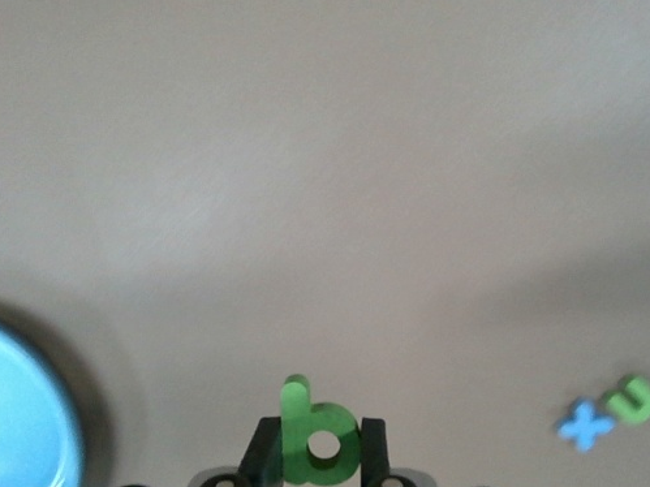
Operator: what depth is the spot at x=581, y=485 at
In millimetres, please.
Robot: 299 millimeters
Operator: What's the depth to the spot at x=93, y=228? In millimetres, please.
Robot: 340 millimeters
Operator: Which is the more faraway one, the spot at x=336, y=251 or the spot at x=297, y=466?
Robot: the spot at x=336, y=251
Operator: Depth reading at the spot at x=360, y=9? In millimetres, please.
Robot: 286 millimeters
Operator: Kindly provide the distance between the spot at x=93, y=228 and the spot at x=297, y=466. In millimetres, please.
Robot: 253 millimeters
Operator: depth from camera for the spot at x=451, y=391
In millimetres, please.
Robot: 307 millimeters
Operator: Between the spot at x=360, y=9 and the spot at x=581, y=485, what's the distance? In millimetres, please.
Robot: 315 millimeters
